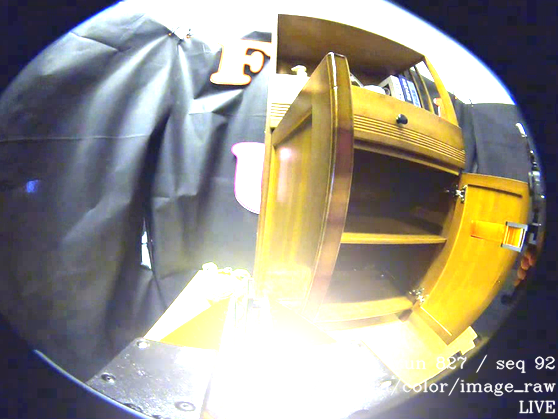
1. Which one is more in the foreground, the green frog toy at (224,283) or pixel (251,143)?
the green frog toy at (224,283)
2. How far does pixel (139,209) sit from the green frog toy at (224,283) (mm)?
381 mm
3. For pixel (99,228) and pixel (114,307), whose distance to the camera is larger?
pixel (114,307)
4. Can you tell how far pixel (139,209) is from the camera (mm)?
516 mm
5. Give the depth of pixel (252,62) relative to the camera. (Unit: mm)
635 mm
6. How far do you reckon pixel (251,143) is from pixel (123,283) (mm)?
764 mm
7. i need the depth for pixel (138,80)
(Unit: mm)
379 mm
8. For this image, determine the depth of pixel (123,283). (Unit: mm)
464 mm
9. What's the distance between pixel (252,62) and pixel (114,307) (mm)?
1223 mm
